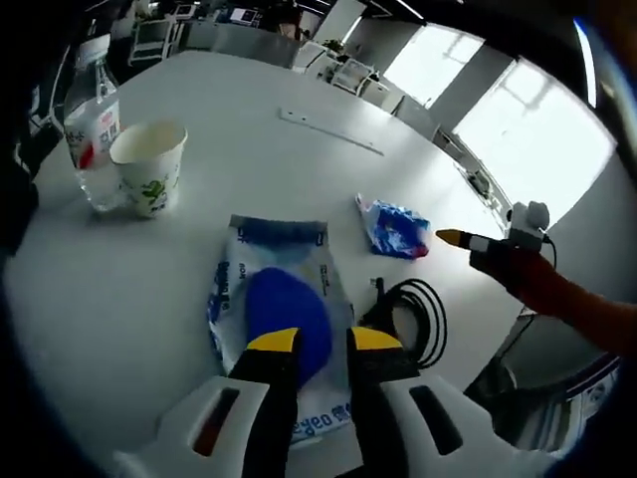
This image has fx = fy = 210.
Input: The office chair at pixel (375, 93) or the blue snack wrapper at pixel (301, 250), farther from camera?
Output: the office chair
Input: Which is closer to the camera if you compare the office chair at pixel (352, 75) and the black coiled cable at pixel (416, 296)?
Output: the black coiled cable
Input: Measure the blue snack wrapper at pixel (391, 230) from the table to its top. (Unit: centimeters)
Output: 3 cm
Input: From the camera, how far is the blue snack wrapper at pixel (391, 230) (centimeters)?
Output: 31 cm
